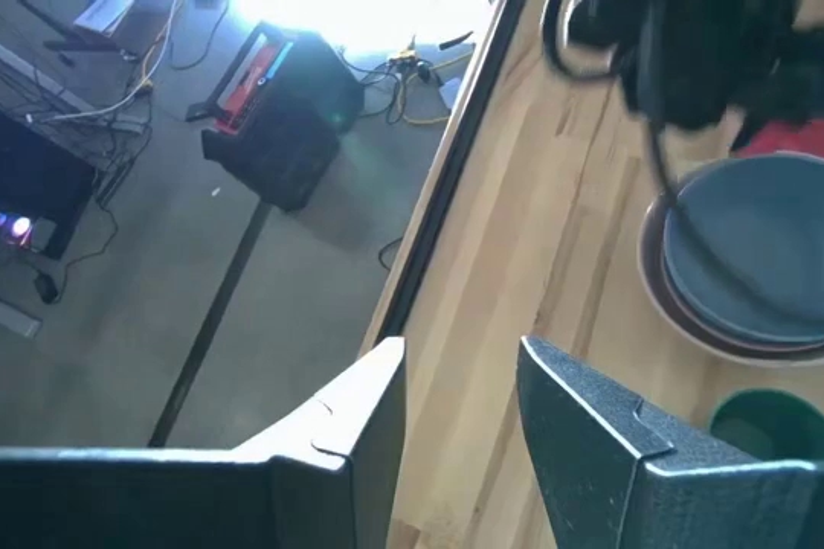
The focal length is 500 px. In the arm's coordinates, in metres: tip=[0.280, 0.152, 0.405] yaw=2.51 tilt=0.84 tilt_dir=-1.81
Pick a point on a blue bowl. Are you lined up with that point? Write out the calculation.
Blue bowl: at (794, 218)
Spot straight below the gripper: (598, 461)
Offset right in the picture ~ 0.184 m
Offset up in the picture ~ 0.180 m
Picture right, in the arm's axes = (cos(yaw), sin(yaw)) = (cos(2.51), sin(2.51)) = (-0.807, 0.590)
Picture up, in the arm's axes = (-sin(yaw), cos(yaw)) = (-0.590, -0.807)
Move = offset right * picture right + offset up * picture up = 0.184 * (-0.807, 0.590) + 0.180 * (-0.590, -0.807) = (-0.255, -0.037) m
Target = tip + move = (0.280, 0.152) + (-0.255, -0.037) = (0.025, 0.115) m
Length of the move = sqrt((-0.255)**2 + (-0.037)**2) = 0.258 m
Lined up (within 0.02 m)? 0.258 >= 0.02, so no
